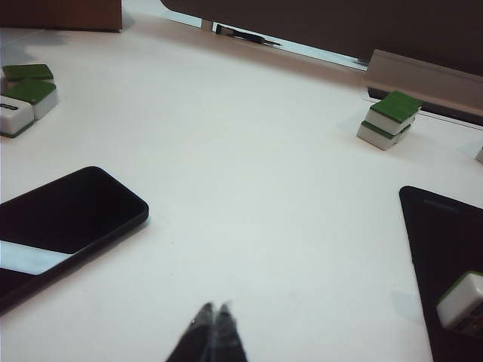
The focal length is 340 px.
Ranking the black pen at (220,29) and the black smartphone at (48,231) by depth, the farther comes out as the black pen.
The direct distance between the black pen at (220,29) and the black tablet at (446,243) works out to 57 cm.
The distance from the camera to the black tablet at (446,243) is 32 cm.
